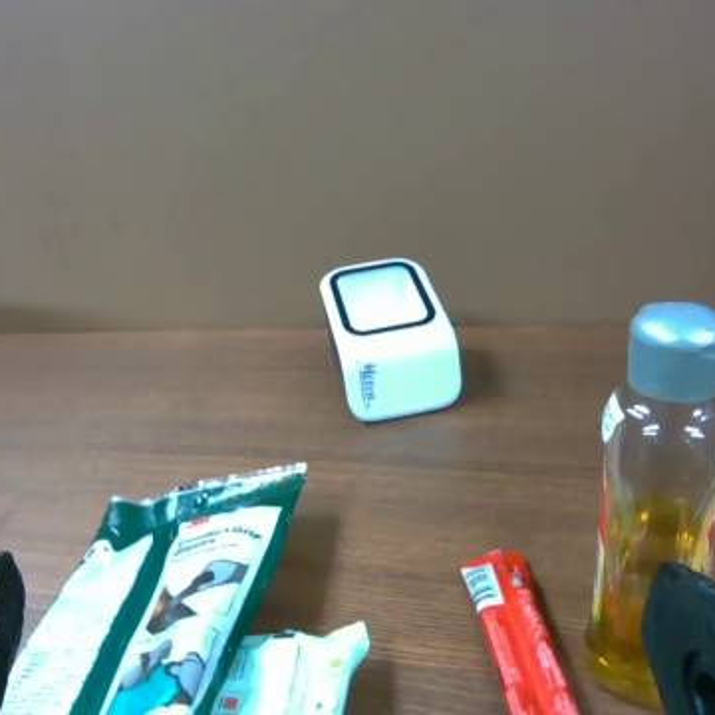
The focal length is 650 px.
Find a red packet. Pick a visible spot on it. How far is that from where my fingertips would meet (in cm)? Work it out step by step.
Where the fingertips would meet: at (332, 592), depth ~ 9.5 cm
Red packet: at (495, 574), depth ~ 32.1 cm
Ahead = object depth - fingertip depth = 32.1 - 9.5 = 22.6 cm
Right of the fingertips ~ 8.1 cm
Down from the fingertips ~ 7.5 cm
Total distance = sqrt(ahead**2 + right**2 + down**2) = sqrt(22.6**2 + 8.1**2 + 7.5**2) = 25.2 cm
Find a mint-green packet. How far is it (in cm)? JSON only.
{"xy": [130, 648], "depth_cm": 29.3}
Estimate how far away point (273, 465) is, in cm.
45.6
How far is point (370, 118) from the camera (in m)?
0.565
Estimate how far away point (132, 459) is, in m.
0.486
